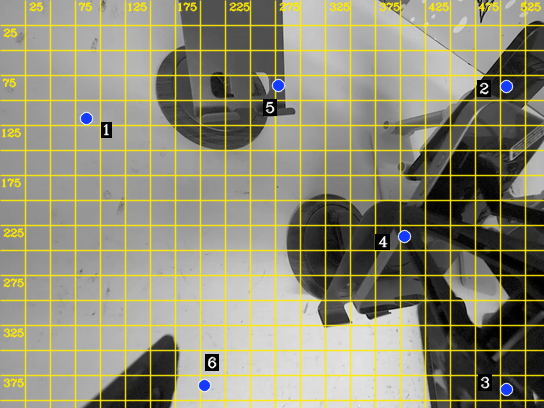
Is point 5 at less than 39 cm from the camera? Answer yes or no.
Yes
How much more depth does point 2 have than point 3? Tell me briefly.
Around 13.1 cm deeper.
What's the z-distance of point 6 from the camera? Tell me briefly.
Roughly 19.6 cm.
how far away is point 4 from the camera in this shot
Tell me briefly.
Point 4 sits about 14.4 cm away.
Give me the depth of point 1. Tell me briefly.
It's roughly 20.6 cm from the lens.
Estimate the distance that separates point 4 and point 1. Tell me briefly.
I get 22.3 cm.
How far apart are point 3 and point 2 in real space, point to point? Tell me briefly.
About 22.8 cm apart.
